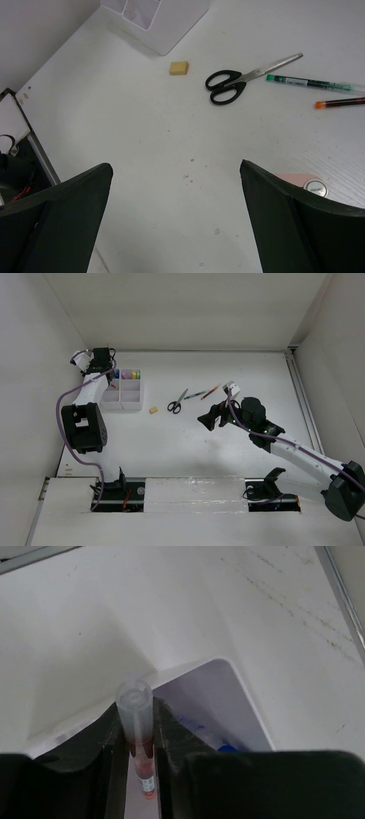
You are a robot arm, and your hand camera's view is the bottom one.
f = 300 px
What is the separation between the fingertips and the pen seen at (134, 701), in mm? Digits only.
45
